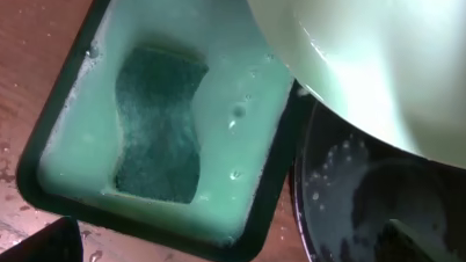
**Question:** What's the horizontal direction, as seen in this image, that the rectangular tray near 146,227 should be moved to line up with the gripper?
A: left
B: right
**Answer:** B

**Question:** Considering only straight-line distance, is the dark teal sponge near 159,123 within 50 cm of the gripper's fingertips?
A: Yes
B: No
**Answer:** A

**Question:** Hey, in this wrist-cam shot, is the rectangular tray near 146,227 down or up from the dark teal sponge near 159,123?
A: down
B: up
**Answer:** A

